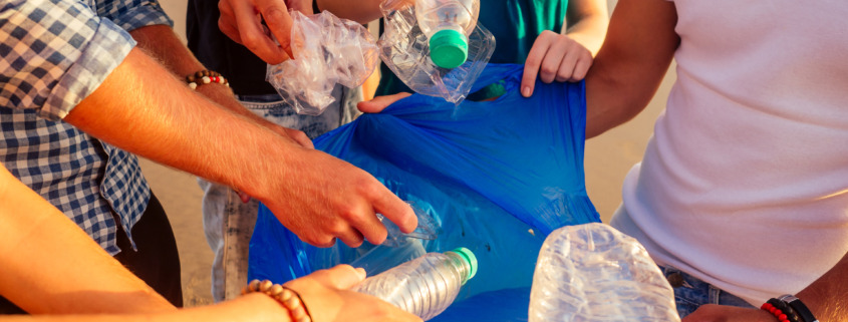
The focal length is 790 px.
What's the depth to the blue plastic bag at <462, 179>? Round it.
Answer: about 83 centimeters
